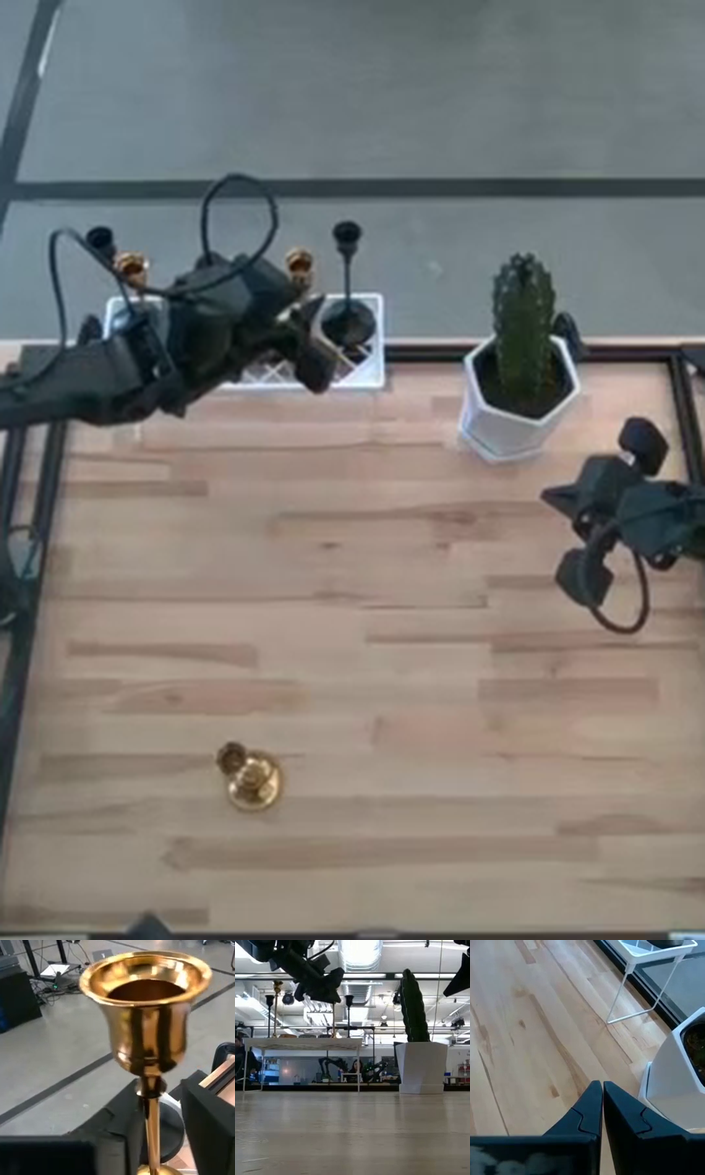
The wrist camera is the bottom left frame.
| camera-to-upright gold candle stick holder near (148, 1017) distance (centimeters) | 6.6 |
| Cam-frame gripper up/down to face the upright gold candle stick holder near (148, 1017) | up |
